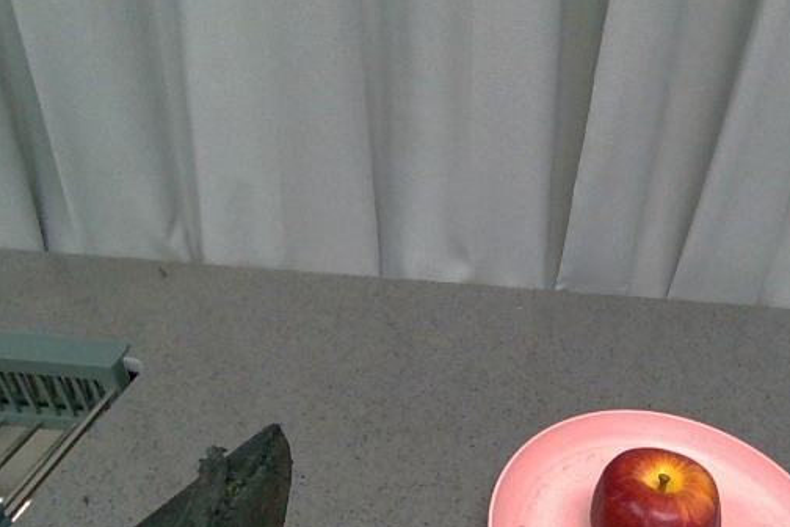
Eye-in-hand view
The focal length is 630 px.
[request] Should a rope on the apple be pulled leftwards to centre it in the frame?
[reply] yes
[request] If the apple is the target, which direction of camera turn would worsen the aim, left or right?
[reply] left
